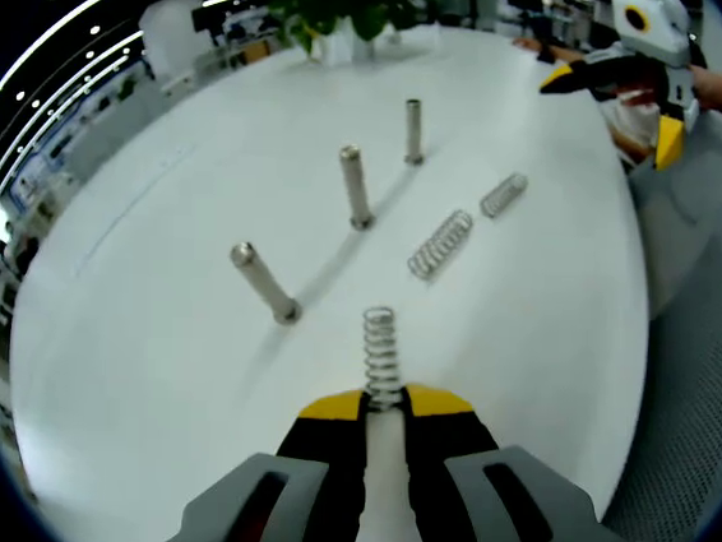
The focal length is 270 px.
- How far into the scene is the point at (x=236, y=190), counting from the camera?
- The range from the camera to the point at (x=236, y=190) is 23.6 centimetres.
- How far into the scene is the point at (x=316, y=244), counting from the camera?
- The range from the camera to the point at (x=316, y=244) is 18.1 centimetres.
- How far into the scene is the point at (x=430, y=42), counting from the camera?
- The range from the camera to the point at (x=430, y=42) is 64.6 centimetres.
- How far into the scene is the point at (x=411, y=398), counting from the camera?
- The range from the camera to the point at (x=411, y=398) is 9.4 centimetres.
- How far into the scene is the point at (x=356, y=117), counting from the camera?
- The range from the camera to the point at (x=356, y=117) is 29.0 centimetres.
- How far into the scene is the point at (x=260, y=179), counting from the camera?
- The range from the camera to the point at (x=260, y=179) is 23.9 centimetres.
